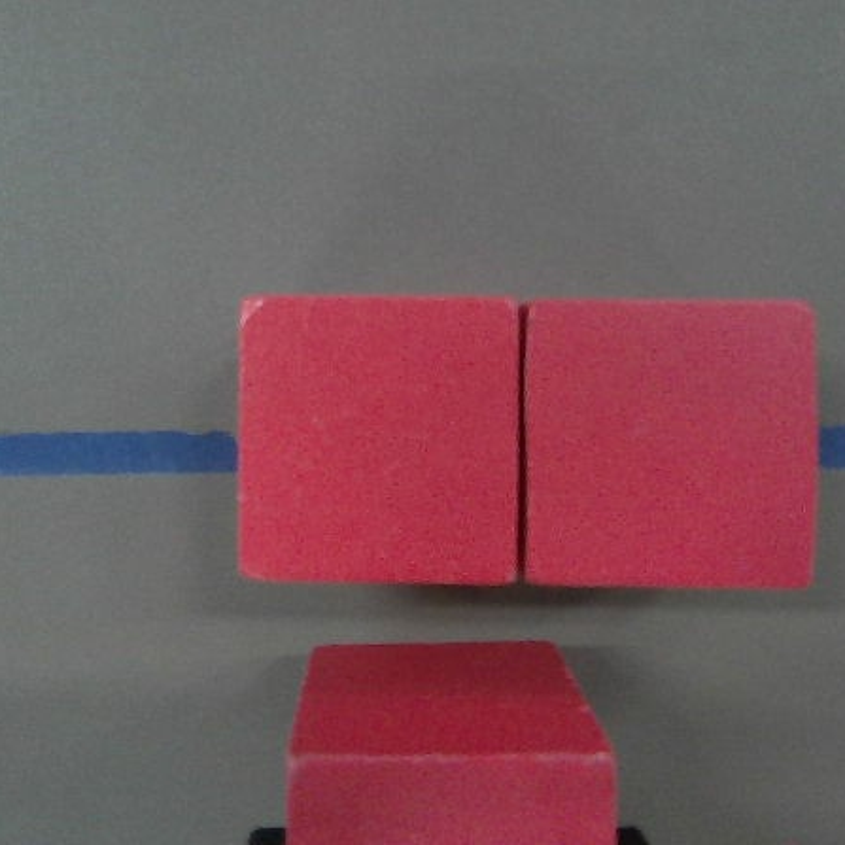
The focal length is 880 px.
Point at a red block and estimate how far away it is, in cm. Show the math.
Location: (424, 741)
Edge pixels: (292, 743), (607, 743)
Apparent size = 607 − 292 = 315 px
True size ≈ 5.0 cm
Depth = focal length × true size / apparent size = 880 × 5.0 / 315 = 14.0 cm
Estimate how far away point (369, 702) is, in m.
0.155
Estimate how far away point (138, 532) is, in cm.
20.6
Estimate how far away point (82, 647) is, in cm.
20.7
